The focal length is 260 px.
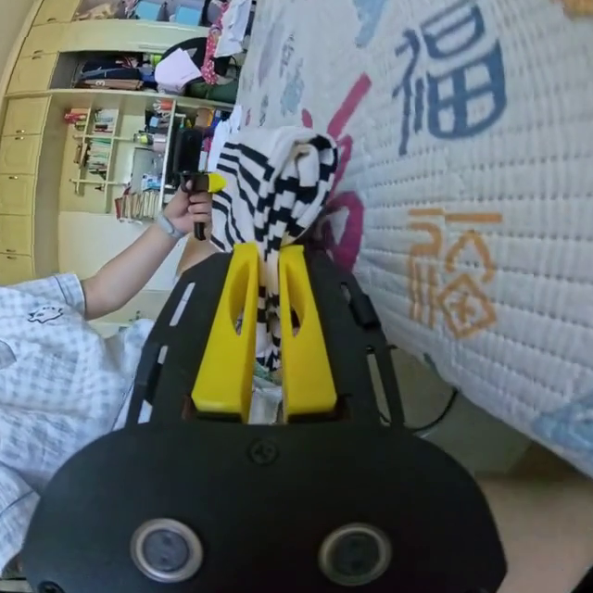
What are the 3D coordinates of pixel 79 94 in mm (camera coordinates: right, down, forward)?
(-2304, -2072, 1555)

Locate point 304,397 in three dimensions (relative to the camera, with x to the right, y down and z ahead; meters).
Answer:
(0.002, 0.026, 0.066)

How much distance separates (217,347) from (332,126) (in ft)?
0.79

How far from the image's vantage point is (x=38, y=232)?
1.92m

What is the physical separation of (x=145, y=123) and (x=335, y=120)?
126.50 inches

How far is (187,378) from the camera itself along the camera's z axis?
66mm

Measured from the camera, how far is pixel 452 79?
0.312 feet

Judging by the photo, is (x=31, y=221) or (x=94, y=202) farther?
(x=94, y=202)

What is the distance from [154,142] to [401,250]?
3.06 meters

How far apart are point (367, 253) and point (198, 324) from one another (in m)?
0.14

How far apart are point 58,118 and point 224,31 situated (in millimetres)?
2522

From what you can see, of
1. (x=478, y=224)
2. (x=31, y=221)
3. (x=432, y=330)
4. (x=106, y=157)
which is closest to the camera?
(x=478, y=224)

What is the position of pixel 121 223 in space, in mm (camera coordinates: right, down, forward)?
(-2128, -830, 2614)

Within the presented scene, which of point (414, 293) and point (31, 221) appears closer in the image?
point (414, 293)

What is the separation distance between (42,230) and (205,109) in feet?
7.80

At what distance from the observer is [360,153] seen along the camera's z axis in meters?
0.18

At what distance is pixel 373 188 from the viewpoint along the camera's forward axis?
168mm

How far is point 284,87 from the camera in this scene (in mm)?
337

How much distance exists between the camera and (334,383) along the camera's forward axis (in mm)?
70

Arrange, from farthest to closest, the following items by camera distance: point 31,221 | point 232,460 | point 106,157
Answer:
point 106,157, point 31,221, point 232,460

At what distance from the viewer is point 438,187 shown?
119 millimetres

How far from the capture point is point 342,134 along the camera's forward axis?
0.20 meters

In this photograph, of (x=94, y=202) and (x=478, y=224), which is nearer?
(x=478, y=224)
